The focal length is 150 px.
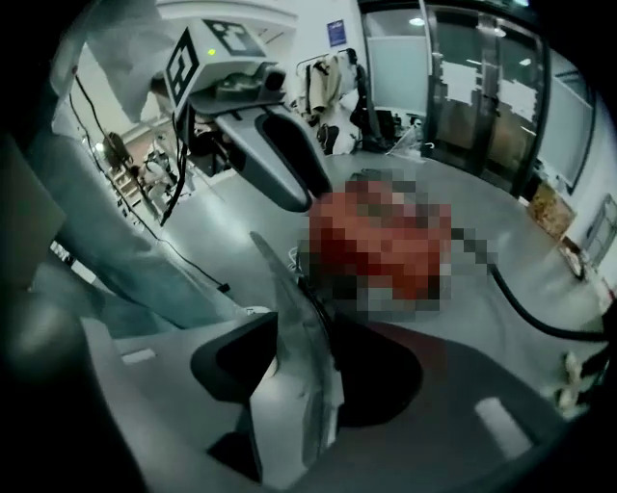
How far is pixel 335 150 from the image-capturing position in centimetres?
202.0
